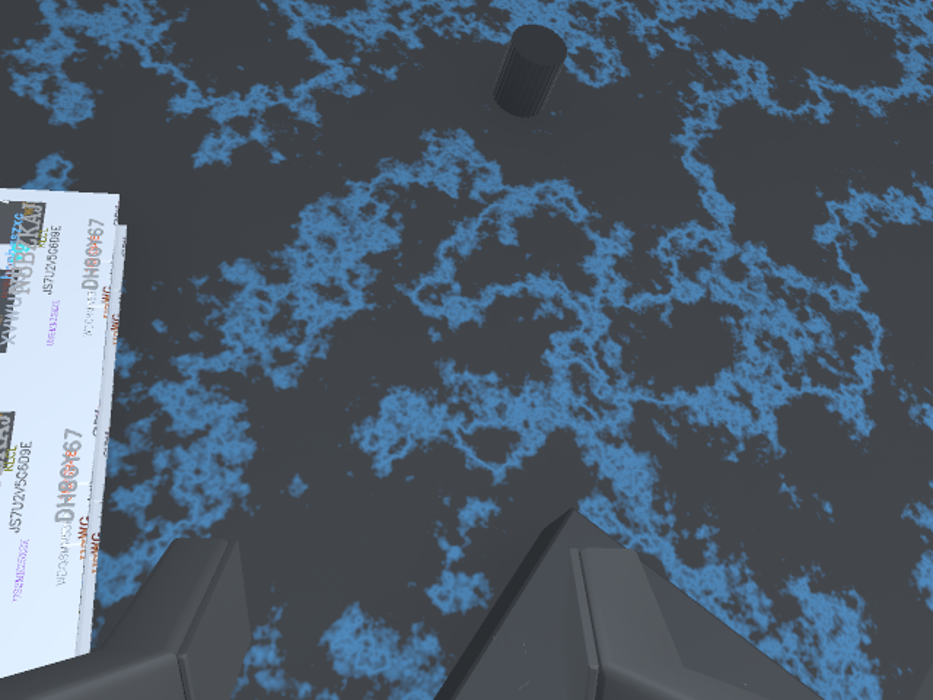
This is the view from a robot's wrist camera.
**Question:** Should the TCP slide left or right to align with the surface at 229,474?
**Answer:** For the surface at 229,474, it's left.

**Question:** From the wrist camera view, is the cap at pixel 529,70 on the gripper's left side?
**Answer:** Nope.

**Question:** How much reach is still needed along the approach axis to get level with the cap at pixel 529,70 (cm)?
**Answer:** It's 21.1 cm.

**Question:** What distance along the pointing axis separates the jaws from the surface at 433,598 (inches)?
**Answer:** The surface at 433,598: 2.7 in.

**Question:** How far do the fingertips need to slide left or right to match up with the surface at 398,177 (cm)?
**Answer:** It comes to 1.8 cm to the left.

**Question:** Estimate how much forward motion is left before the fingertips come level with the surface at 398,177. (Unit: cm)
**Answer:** 18.4 cm.

